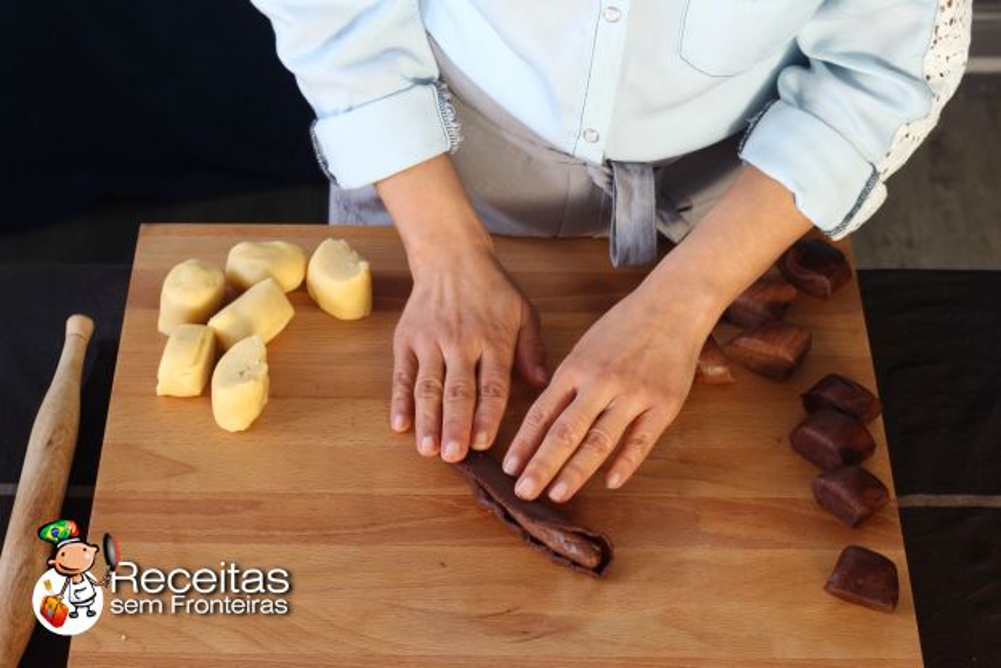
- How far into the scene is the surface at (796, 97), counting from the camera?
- That's 126 cm.
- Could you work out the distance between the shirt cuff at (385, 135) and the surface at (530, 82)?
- It's about 11 cm.
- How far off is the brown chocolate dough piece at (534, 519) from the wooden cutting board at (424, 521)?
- Around 8 cm.
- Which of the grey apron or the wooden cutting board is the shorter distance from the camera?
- The wooden cutting board is the nearer one.
